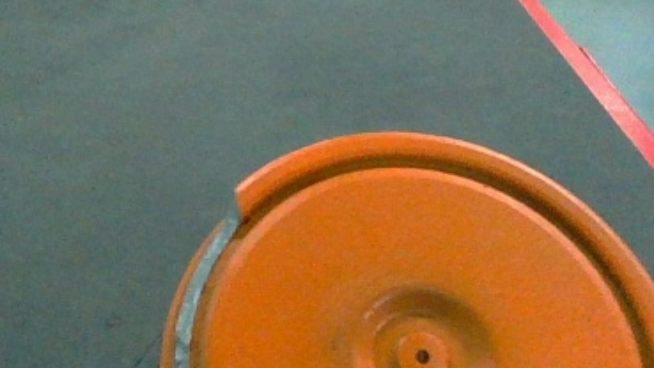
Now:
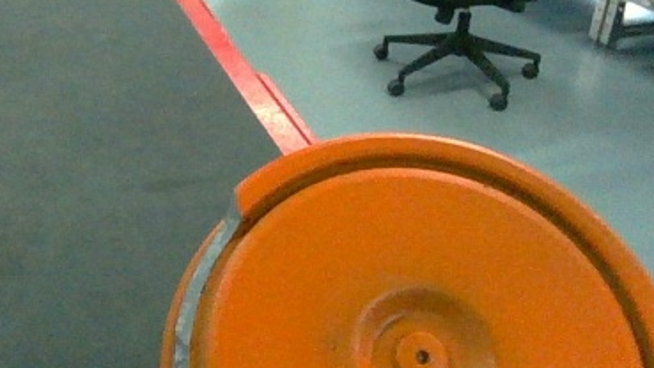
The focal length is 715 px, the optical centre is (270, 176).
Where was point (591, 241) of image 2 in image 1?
on the gripper
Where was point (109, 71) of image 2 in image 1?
[488, 121]
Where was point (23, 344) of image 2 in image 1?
out of view
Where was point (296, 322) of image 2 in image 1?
moved
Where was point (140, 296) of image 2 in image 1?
out of view
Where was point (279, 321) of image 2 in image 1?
moved
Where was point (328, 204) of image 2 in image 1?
moved
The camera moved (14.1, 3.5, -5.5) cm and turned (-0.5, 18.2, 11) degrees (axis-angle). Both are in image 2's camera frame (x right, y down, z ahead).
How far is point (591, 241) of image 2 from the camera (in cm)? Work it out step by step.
Same point in image 1: it moves with the camera, so can't triangulate
Depth ≈ 6.6 cm
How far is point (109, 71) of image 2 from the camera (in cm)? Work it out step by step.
Same point in image 1: (488, 121)
Lens distortion: small
Without the rotation = (488, 121) rotated by (0.5, -18.2, -11) degrees = (242, 99)
Parallax in x = 242 − 109 = 133 px
Pixels from centre = 242 − 270 = -28 px
Depth = (focal length × move right − pixels from centre × move ahead) ÷ parallax = (715 × 14.1 − (-28) × (-5.5)) ÷ 133 = (10081.5 − 154) ÷ 133 = 9927.5 ÷ 133 = 74.6 cm
